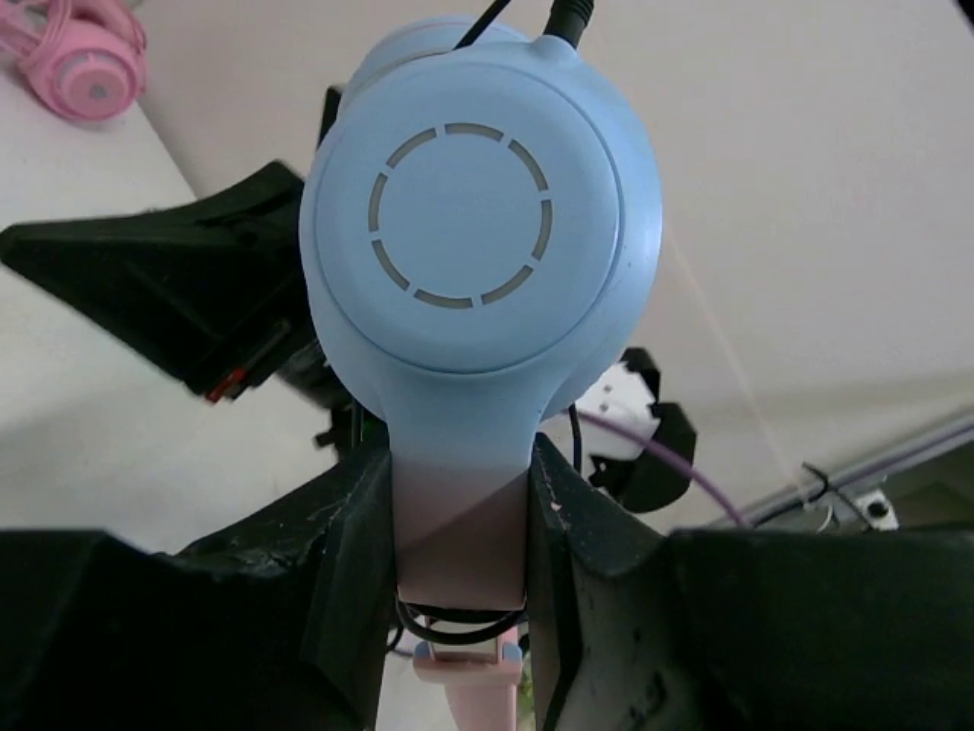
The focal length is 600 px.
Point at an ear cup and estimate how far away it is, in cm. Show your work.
Location: (89, 79)
Edge pixels: (59, 112), (120, 38)
Size in the image = √((120 - 59)² + (112 - 38)²) = 96 px
True size ≈ 10.2 cm
Depth = focal length · true size / size in the image = 600 · 10.2 / 96 = 63.8 cm
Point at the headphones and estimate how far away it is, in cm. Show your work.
Location: (481, 227)
Edge pixels: (300, 245), (603, 370)
Size in the image = √((603 - 300)² + (370 - 245)²) = 328 px
True size ≈ 6.4 cm
Depth = focal length · true size / size in the image = 600 · 6.4 / 328 = 11.7 cm
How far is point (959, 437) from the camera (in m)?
0.779
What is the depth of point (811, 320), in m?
0.785
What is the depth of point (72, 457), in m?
0.459
